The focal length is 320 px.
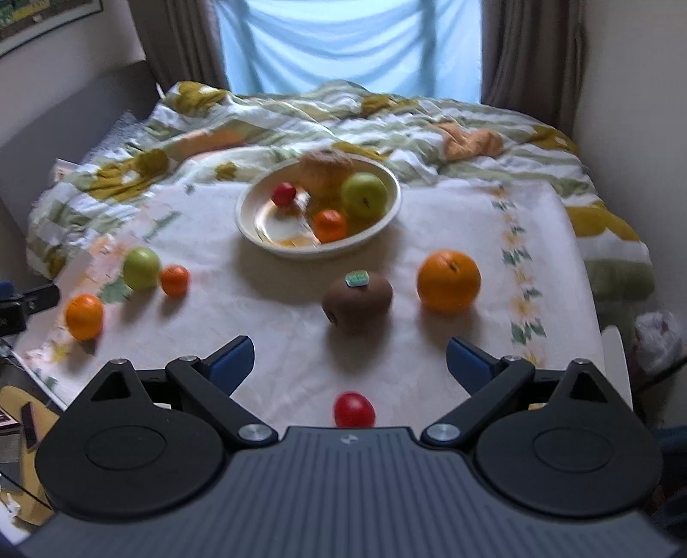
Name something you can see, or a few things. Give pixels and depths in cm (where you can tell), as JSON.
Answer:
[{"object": "red fruit", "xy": [354, 410], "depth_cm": 20.3}, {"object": "cream bowl", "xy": [258, 230]}, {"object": "brown kiwi", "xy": [357, 296], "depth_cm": 25.1}]

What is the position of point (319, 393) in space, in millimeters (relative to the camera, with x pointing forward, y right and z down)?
(235, -22, 101)

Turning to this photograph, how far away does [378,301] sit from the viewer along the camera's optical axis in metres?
0.254

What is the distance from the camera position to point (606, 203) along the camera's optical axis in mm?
795

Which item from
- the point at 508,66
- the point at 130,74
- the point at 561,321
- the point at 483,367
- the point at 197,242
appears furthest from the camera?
the point at 130,74

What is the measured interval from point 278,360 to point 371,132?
2.873ft

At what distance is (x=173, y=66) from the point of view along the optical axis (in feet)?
4.035

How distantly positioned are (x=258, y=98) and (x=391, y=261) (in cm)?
130.2

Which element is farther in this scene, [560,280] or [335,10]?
[335,10]

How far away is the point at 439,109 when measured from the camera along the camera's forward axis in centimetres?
102.4

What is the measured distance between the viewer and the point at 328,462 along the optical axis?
49 mm

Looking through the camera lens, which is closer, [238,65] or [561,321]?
[561,321]

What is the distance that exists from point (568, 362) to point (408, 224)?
0.755 feet

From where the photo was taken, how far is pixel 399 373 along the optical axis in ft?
0.794

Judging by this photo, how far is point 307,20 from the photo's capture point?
119.2 cm

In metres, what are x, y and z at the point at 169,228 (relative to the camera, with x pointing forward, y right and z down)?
(0.405, -0.253, -0.050)

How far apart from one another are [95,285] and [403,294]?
0.400 metres

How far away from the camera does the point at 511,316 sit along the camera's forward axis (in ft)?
0.873
